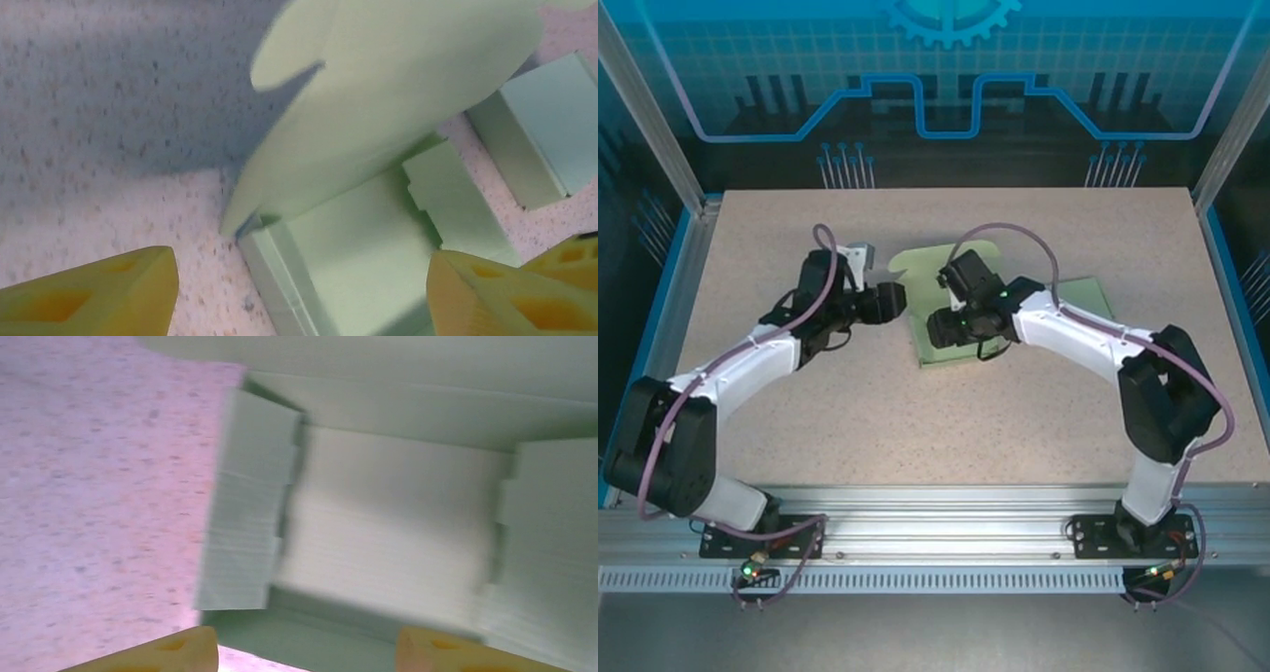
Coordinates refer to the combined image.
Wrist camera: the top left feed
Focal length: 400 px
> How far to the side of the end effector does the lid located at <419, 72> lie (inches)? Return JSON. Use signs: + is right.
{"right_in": 2.0}
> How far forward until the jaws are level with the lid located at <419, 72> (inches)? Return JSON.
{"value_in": 3.9}
